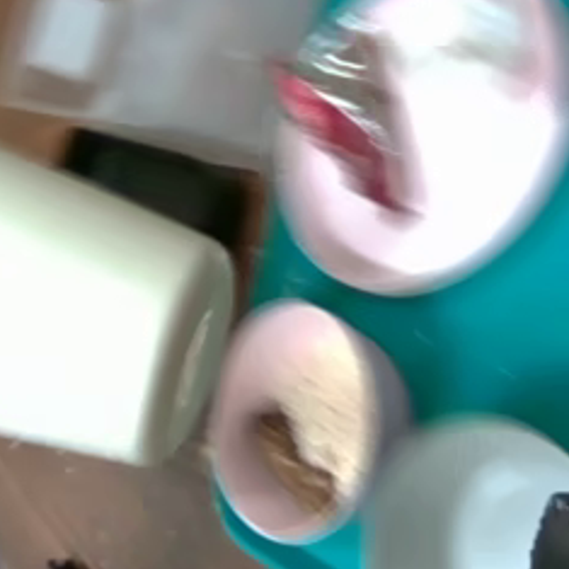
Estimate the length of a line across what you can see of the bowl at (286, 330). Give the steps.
Actual span ≈ 12.0 cm
Edges: (238, 515), (351, 329)
Apparent span = √((351 - 238)² + (515 - 329)²) = 218 px
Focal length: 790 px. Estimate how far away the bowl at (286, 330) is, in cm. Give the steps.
Depth = focal length · actual span / apparent span = 790 · 12.0 / 218 = 43.5 cm
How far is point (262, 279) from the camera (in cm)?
51.1
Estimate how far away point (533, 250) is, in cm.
36.4
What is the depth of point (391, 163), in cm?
42.8
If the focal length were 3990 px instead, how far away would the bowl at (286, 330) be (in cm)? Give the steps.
Depth = focal length · actual span / apparent span = 3990 · 12.0 / 218 = 219.6 cm
